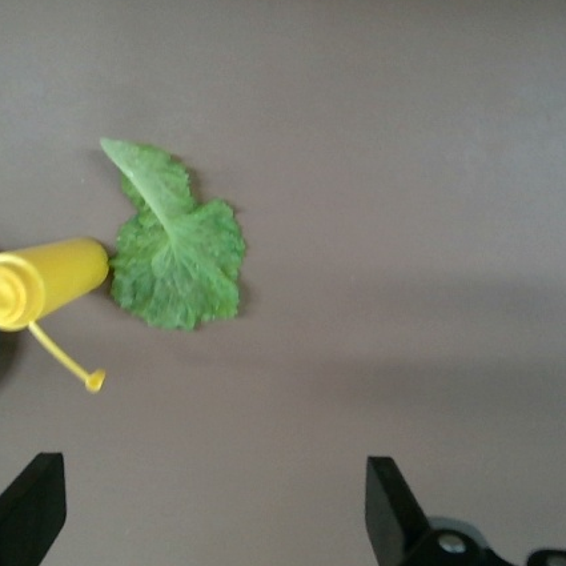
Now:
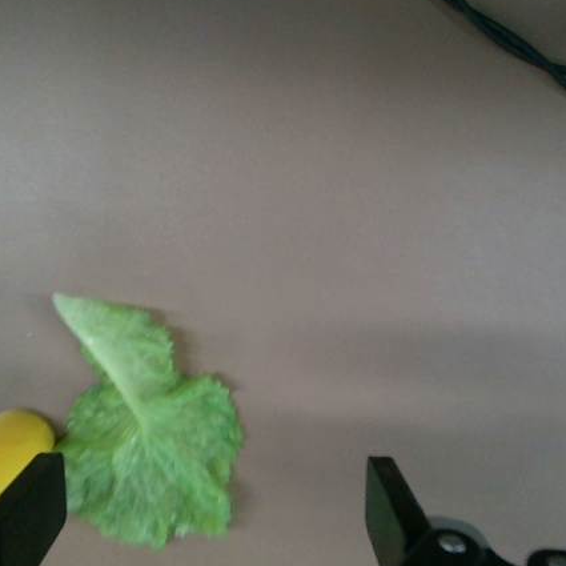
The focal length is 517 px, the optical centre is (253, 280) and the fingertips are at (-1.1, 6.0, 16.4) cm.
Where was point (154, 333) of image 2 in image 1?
[174, 167]
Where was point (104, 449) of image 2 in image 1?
[145, 257]
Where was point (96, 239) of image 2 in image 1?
[125, 102]
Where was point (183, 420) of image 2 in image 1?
[200, 234]
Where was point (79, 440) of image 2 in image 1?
[126, 254]
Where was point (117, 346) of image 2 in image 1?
[149, 177]
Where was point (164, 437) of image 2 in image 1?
[187, 246]
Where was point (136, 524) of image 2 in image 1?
[172, 314]
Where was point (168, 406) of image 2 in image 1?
[188, 221]
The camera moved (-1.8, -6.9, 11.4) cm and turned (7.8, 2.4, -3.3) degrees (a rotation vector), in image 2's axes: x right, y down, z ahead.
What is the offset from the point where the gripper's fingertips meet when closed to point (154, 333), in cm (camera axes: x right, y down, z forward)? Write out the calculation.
Same point in image 1: (174, 167)
Lens distortion: small
Corrected for the turn = (174, 167) rotated by (-7.8, -2.4, 3.3) degrees = (158, 234)
Disparity in y = 234 - 333 = -99 px
Pixels from centre = 234 - 280 = -46 px
Depth = (focal length × move down - pixels from centre × move ahead) / disparity = (517 × (-6.9) - (-46) × 11.4) / (-99) = (-3567.3 - (-524.4)) / (-99) = -3042.9 / (-99) = 30.7 cm
Right of the camera = (x - centre x) × depth / focal length = (154 - 253) × 30.7 / 517 = -5.9 cm
Down from the camera = (y - centre y) × depth / focal length = (333 - 280) × 30.7 / 517 = 3.1 cm
Offset = (right, down, depth) - fingertips = (-5.9, 3.1, 30.7) - (-1.1, 6.0, 16.4) = (-4.8, -2.9, 14.3) cm
If I closed now, would that point be between the fingertips? no
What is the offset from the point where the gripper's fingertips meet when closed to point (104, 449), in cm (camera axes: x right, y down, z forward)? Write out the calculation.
Same point in image 1: (145, 257)
Lens distortion: small
Corrected for the turn = (145, 257) rotated by (-7.8, -2.4, 3.3) degrees = (121, 321)
Disparity in y = 321 - 449 = -128 px
Pixels from centre = 321 - 280 = 41 px
Depth = (focal length × move down - pixels from centre × move ahead) / disparity = (517 × (-6.9) - 41 × 11.4) / (-128) = (-3567.3 - 467.4) / (-128) = -4034.7 / (-128) = 31.5 cm
Right of the camera = (x - centre x) × depth / focal length = (104 - 253) × 31.5 / 517 = -9.1 cm
Down from the camera = (y - centre y) × depth / focal length = (449 - 280) × 31.5 / 517 = 10.3 cm
Offset = (right, down, depth) - fingertips = (-9.1, 10.3, 31.5) - (-1.1, 6.0, 16.4) = (-8.0, 4.3, 15.1) cm
If I closed now, would that point be between the fingertips? no
